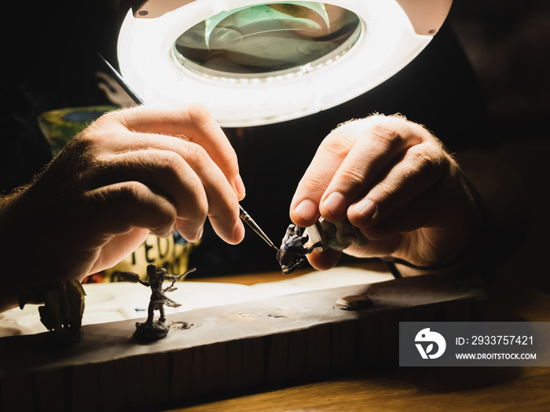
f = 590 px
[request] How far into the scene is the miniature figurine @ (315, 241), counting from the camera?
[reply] 30.4 cm.
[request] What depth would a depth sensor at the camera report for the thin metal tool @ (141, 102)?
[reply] 31.9 cm.
